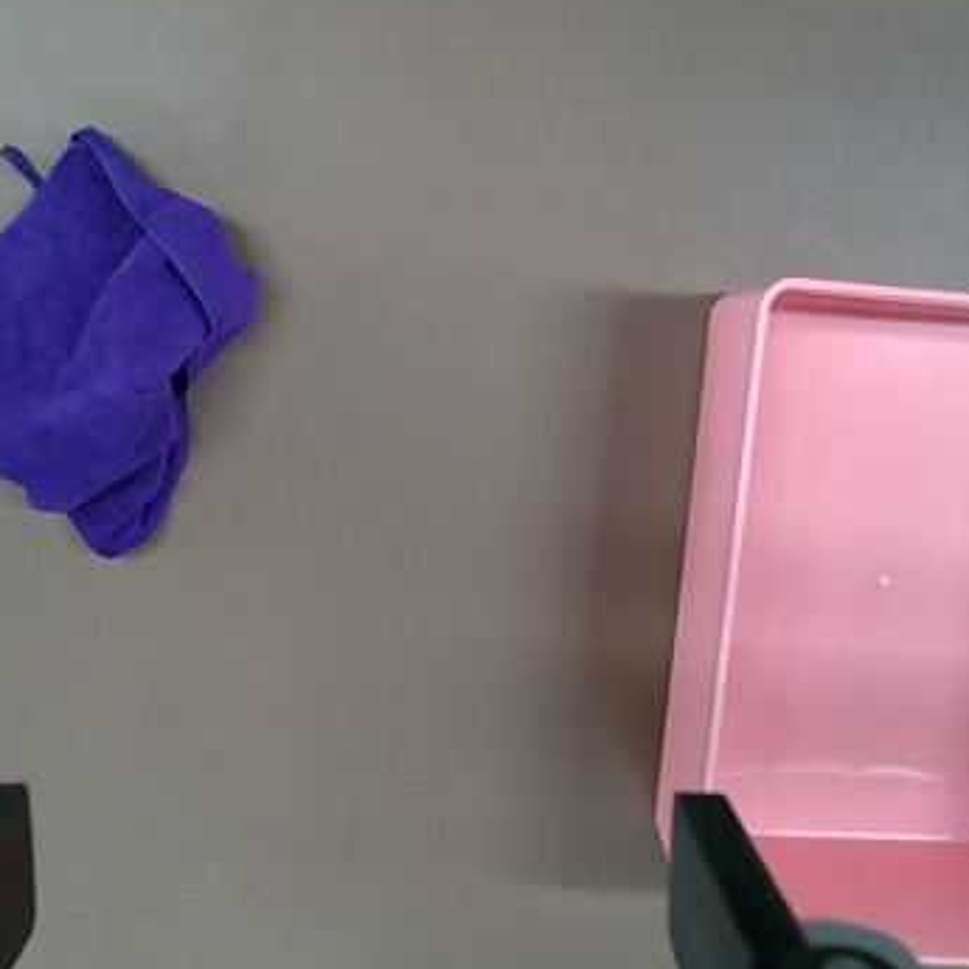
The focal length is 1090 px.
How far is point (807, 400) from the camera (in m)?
0.575
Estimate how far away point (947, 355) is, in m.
0.576
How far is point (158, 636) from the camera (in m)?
0.576
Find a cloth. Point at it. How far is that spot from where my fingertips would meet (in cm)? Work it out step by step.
Where the fingertips would meet: at (362, 813), depth ≈ 16.4 cm
Cloth: at (68, 349), depth ≈ 52.6 cm
Ahead = object depth − fingertip depth = 52.6 − 16.4 = 36.2 cm
Right of the fingertips ≈ -16.6 cm
Down from the fingertips ≈ -9.3 cm
Total distance = √(ahead² + right² + down²) = √(36.2² + (-16.6)² + (-9.3)²) = 40.9 cm
